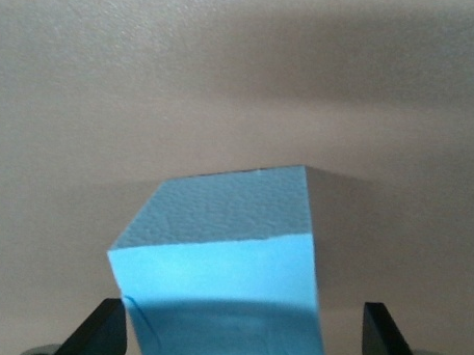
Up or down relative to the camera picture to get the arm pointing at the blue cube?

Up

